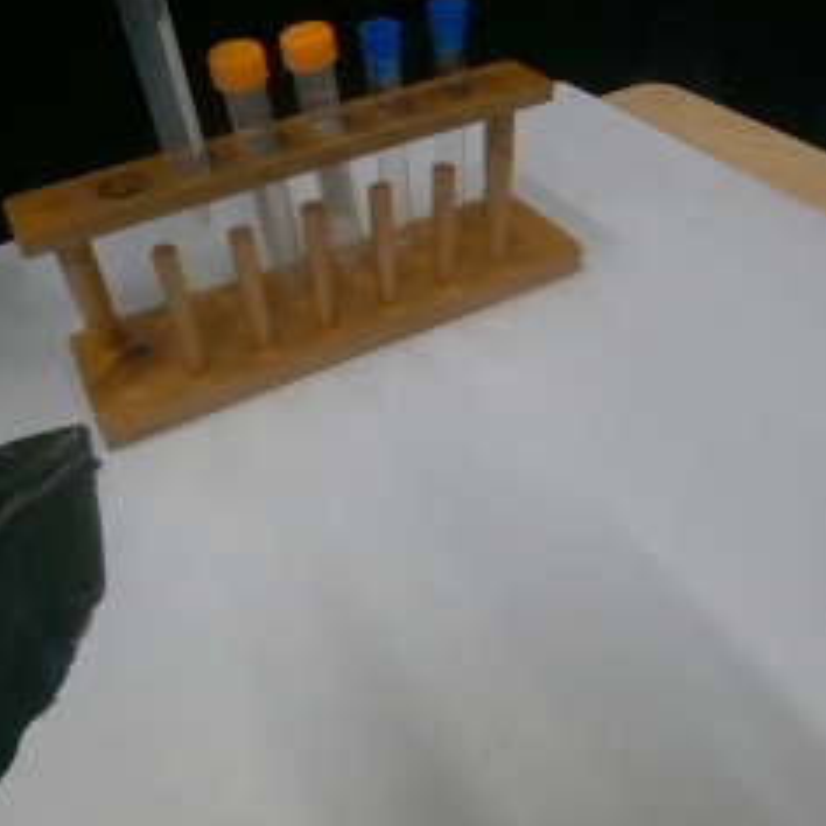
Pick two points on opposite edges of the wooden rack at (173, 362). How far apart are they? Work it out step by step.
Real size ~ 20.2 cm
Edge pixels: (82, 316), (513, 172)
Size in pixels = sqrt((513 - 82)**2 + (316 - 172)**2) = 454 px
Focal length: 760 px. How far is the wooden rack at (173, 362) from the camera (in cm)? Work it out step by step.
Depth = focal length * real size / size in pixels = 760 * 20.2 / 454 = 33.8 cm
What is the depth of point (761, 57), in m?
1.337
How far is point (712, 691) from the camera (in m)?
0.225
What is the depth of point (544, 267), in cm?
36.8
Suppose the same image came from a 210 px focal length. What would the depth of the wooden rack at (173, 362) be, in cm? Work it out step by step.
Depth = focal length * real size / size in pixels = 210 * 20.2 / 454 = 9.3 cm
